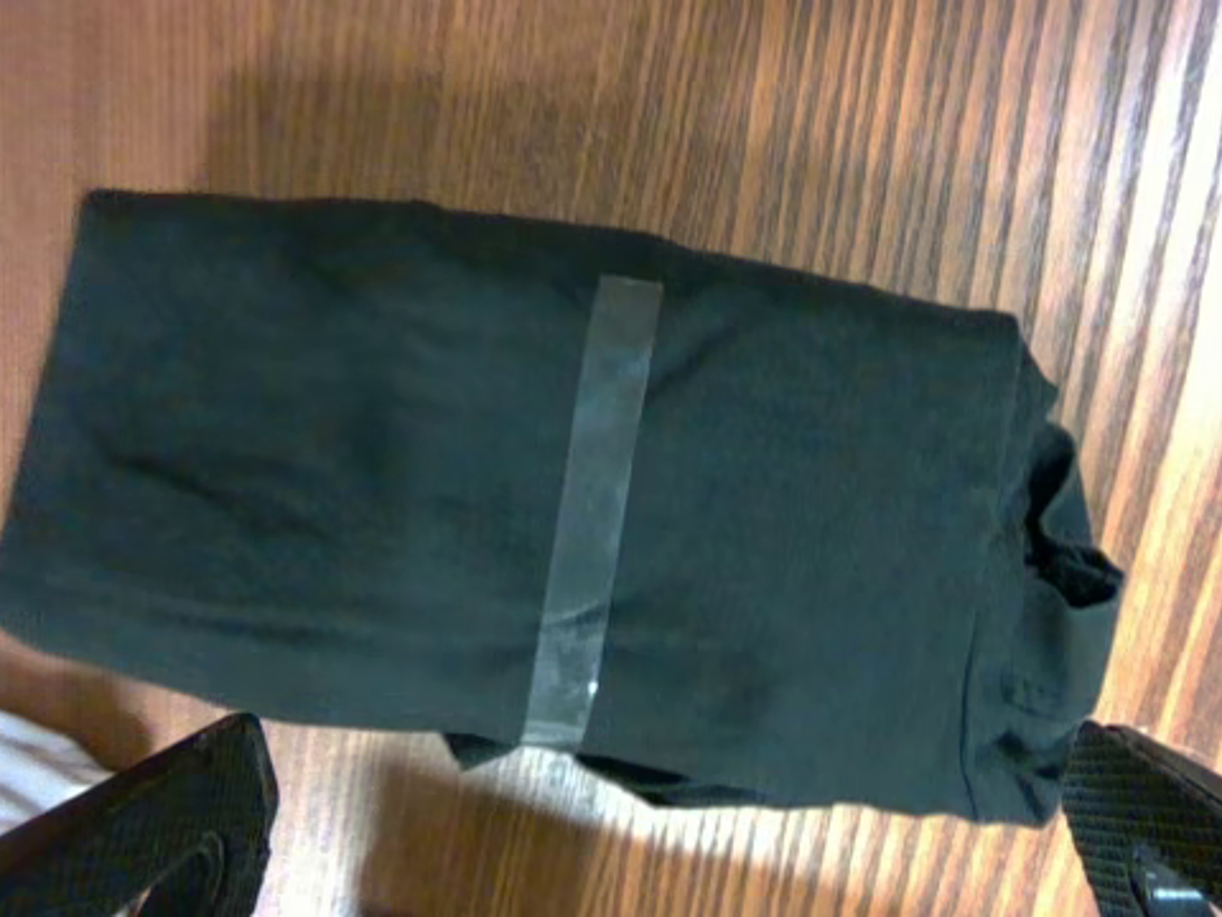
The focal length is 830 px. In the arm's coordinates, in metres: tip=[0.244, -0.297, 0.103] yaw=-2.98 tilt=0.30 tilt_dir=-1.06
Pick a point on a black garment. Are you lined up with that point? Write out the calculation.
Black garment: at (276, 548)
Going straight down, the gripper lands at: (726, 587)
Error right in the image ≈ -0.085 m
Error up in the image ≈ 0.007 m
Image right, in the arm's axes = (cos(yaw), sin(yaw)) = (cos(-2.98), sin(-2.98)) = (-0.987, -0.161)
Image up, in the arm's axes = (-sin(yaw), cos(yaw)) = (0.161, -0.987)
Move = error right × image right + error up × image up = -0.085 × (-0.987, -0.161) + 0.007 × (0.161, -0.987) = (0.085, 0.007) m
Goal = tip + move = (0.244, -0.297) + (0.085, 0.007) = (0.329, -0.290) m
Distance to move = √(0.085² + 0.007²) = 0.085 m
Lined up (within 0.02 m)? 0.085 ≥ 0.02, so no
